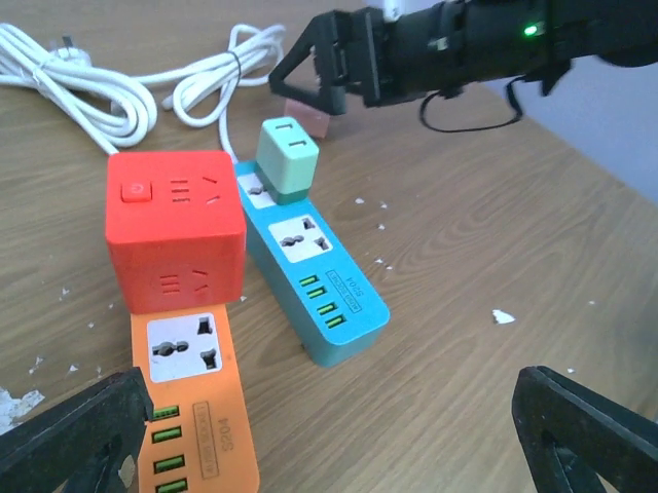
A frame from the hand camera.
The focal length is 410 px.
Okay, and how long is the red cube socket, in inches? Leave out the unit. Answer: 3.2
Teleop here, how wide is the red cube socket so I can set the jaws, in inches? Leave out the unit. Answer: 2.2
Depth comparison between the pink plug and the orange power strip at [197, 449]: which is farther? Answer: pink plug
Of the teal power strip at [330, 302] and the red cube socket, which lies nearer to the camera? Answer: red cube socket
